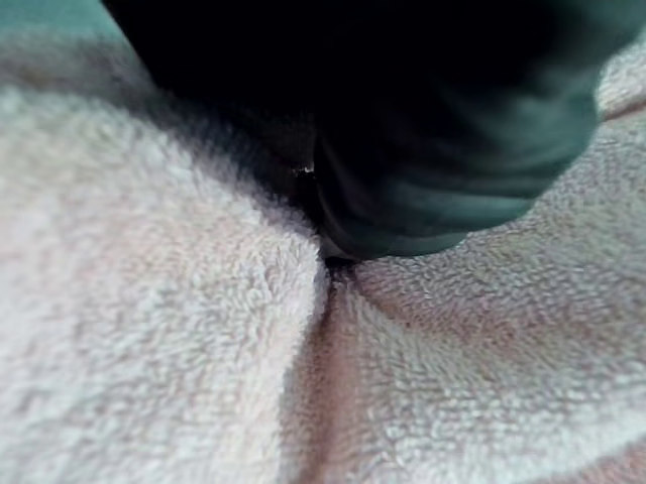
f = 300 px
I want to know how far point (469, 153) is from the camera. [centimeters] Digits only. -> 6.7
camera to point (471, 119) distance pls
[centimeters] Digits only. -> 6.2
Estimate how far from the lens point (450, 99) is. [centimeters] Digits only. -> 6.2
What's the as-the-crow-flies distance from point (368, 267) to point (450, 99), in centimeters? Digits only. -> 4.4
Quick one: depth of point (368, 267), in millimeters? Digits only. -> 83
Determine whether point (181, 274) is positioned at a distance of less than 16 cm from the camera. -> Yes.
